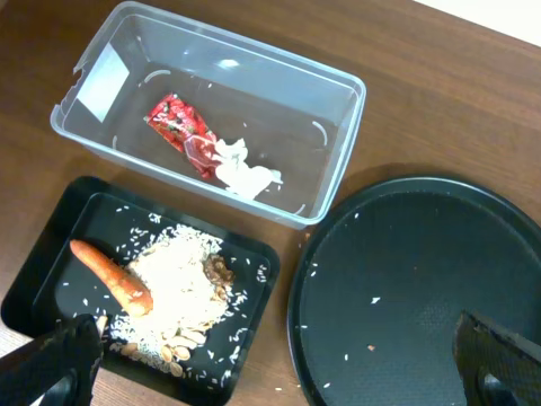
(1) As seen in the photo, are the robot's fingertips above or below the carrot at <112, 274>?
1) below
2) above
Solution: 1
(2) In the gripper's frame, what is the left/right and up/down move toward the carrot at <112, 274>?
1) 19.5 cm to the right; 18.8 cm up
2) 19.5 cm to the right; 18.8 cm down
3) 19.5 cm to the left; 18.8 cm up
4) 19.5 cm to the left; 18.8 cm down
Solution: 4
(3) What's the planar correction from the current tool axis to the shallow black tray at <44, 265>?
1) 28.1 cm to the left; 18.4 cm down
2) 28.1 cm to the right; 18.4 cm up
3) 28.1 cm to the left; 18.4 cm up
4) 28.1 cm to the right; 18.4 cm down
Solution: 1
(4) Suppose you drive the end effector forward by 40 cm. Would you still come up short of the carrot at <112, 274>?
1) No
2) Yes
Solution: 1
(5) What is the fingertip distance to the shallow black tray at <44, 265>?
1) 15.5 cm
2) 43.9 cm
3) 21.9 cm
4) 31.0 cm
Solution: 2
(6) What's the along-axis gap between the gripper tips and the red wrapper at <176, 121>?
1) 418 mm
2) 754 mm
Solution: 1
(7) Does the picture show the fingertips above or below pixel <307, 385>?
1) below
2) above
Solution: 2
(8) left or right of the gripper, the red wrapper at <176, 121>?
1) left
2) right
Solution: 1
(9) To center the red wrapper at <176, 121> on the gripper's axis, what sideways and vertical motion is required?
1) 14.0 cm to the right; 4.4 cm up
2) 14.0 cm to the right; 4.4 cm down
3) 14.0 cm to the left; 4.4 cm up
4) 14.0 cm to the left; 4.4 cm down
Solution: 4
